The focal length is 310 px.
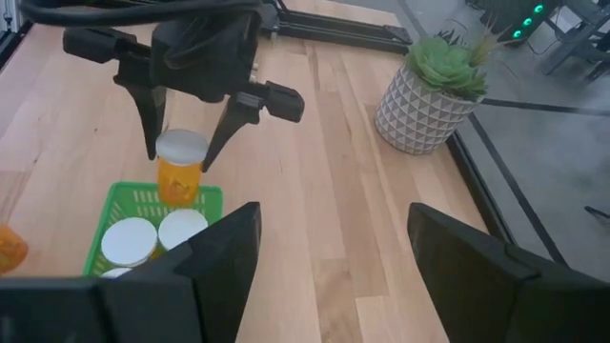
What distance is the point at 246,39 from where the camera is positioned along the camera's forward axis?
8.00 inches

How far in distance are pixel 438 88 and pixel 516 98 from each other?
8.859 feet

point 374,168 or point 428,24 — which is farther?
point 428,24

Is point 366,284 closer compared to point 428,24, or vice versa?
point 366,284

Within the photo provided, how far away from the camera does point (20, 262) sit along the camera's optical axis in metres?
0.306

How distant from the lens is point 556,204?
6.286 ft

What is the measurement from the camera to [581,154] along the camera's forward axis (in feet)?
7.571

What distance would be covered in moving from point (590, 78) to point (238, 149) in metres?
4.166

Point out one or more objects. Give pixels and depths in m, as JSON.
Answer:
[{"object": "cap", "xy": [181, 144], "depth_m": 0.279}]

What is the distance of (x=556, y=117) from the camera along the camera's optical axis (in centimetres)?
253.6

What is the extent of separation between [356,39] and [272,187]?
43.9 centimetres

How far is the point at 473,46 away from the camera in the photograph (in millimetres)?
458

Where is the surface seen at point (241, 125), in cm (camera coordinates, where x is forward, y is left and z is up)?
(26.7, 5.5, 4.0)

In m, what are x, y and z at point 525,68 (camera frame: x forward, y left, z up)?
(2.961, -2.126, 1.003)

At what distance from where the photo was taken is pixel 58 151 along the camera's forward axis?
15.15 inches

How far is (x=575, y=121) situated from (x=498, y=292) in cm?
339.4

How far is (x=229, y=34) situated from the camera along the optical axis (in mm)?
191

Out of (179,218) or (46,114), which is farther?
(46,114)
